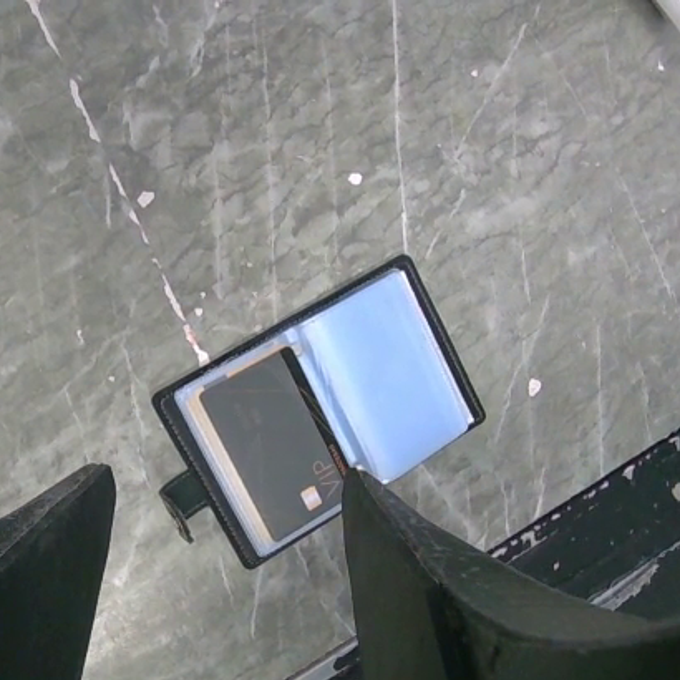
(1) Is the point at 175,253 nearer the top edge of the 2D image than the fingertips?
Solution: yes
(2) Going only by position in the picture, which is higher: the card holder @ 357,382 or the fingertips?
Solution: the card holder @ 357,382
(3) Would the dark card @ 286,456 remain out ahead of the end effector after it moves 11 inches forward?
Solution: no
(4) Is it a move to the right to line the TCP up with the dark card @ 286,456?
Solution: yes
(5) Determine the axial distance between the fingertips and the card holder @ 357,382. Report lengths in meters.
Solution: about 0.15 meters
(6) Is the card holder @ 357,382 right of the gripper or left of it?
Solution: right
